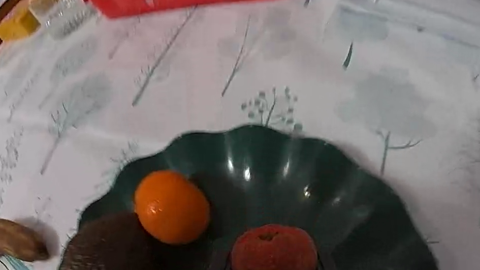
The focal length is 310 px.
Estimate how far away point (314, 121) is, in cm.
21.8
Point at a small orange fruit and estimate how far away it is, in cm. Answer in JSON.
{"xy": [171, 208], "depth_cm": 16.0}
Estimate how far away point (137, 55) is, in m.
0.296
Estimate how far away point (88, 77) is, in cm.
30.2
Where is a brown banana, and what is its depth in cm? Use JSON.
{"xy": [27, 247], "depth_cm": 19.3}
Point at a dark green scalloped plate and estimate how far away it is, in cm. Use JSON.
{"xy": [259, 176], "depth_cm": 19.0}
